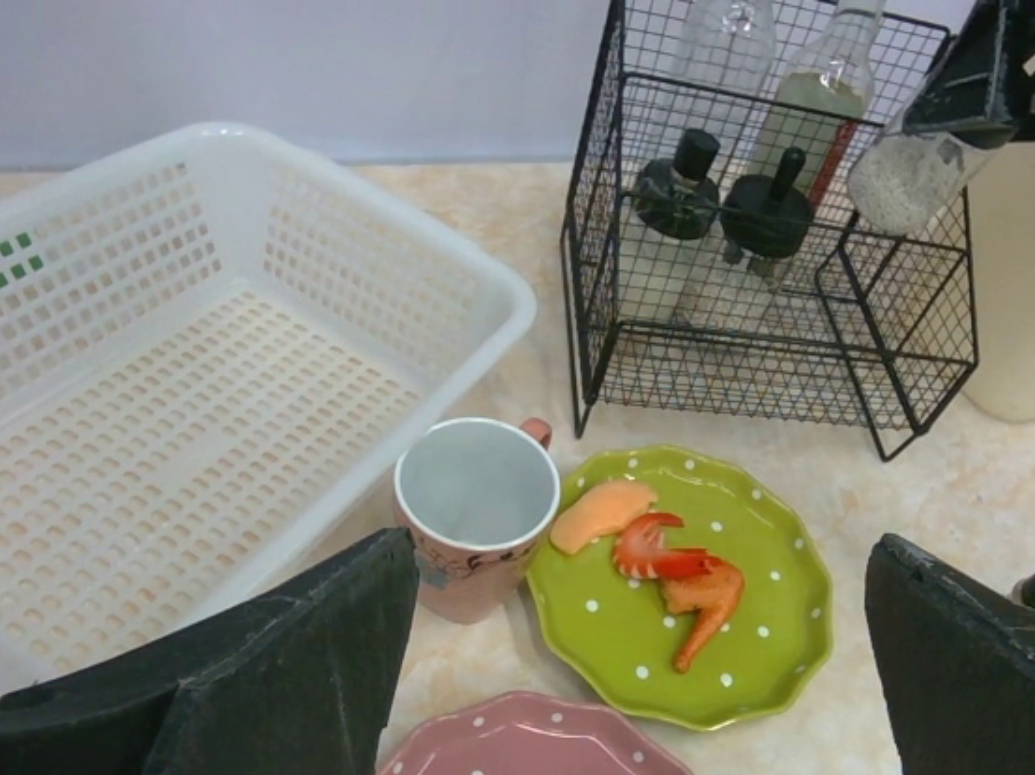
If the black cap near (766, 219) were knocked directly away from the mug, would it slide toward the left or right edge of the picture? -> right
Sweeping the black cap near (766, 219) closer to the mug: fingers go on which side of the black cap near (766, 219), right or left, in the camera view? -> right
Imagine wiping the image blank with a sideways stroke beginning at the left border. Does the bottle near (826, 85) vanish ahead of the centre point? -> no
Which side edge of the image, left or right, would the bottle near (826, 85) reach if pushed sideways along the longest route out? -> left
